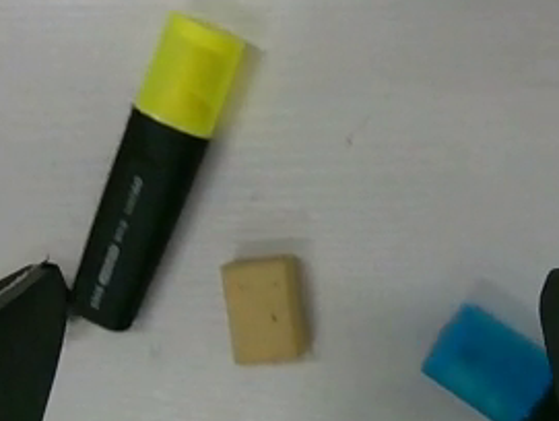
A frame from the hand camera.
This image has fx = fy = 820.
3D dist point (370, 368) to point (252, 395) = 0.041 m
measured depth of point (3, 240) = 0.285 m
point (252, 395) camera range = 0.273 m
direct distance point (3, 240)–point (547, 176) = 0.183 m
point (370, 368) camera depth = 0.262 m
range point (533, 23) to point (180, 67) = 0.106 m
